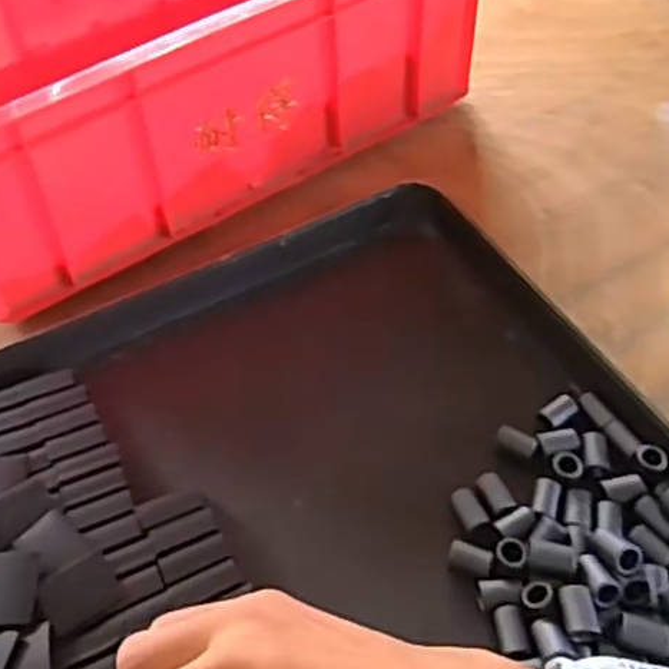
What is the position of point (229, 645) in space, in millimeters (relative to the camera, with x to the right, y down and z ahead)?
(-36, 104, 295)

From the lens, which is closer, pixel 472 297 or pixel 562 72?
pixel 472 297

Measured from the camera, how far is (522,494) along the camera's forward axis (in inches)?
17.17

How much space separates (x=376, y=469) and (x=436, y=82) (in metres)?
0.301

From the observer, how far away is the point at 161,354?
0.510m

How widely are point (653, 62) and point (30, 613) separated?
57.7 centimetres

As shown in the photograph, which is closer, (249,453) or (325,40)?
(249,453)

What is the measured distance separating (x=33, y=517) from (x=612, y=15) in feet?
1.920

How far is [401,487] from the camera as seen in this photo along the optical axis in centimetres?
44.7

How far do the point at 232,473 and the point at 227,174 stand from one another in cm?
20.5

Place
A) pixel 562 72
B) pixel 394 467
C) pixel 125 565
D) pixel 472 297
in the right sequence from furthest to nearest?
pixel 562 72
pixel 472 297
pixel 394 467
pixel 125 565

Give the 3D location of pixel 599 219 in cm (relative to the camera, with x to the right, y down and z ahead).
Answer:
(17.2, -7.6, 56.3)

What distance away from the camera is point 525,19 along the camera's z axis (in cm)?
70.3

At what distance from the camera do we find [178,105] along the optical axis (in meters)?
0.492

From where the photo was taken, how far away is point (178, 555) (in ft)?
1.373

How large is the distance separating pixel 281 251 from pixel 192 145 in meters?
0.088

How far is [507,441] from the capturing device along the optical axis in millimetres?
451

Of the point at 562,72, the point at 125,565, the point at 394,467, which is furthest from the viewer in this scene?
the point at 562,72

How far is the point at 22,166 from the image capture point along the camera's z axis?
45.1 centimetres

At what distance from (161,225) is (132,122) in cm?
8.5

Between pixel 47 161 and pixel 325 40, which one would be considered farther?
pixel 325 40

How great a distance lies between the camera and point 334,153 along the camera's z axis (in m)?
0.589

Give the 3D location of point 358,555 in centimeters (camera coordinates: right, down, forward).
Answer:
(1.1, 10.6, 42.7)
